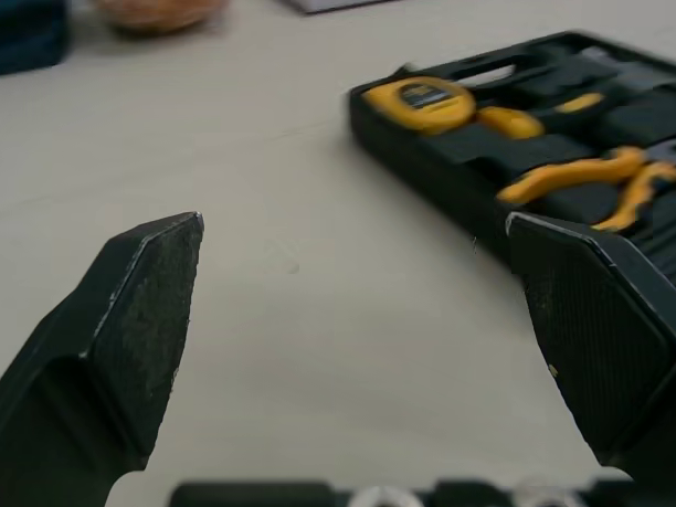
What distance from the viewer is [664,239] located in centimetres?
16.4

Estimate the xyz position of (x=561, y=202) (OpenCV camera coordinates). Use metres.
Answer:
(0.094, -0.021, 0.182)

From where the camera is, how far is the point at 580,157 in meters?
0.200

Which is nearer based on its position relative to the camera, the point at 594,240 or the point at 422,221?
the point at 594,240

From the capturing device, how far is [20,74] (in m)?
0.339

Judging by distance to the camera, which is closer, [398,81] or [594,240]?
[594,240]

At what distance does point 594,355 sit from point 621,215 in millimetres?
131

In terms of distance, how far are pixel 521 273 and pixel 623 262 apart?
28 mm

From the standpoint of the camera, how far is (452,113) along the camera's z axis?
0.226 meters

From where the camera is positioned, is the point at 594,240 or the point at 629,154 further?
the point at 629,154

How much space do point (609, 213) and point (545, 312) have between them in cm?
11.8

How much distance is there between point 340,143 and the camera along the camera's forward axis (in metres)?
0.265

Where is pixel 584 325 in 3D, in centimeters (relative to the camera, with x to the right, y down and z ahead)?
(4.0, 1.2, 7.1)

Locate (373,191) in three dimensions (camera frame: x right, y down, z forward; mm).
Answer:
(19, -33, 232)

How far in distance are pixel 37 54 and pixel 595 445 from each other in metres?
0.419

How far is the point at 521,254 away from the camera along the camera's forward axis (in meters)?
0.095

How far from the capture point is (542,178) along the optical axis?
187mm

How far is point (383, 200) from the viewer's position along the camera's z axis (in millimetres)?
227

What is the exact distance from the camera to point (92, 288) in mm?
61

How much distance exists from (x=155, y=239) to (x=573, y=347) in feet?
0.240

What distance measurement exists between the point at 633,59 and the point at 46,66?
43.4cm

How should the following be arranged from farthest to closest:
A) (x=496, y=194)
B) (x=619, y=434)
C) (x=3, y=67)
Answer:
(x=3, y=67)
(x=496, y=194)
(x=619, y=434)

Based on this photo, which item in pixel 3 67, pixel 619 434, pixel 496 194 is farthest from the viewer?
pixel 3 67
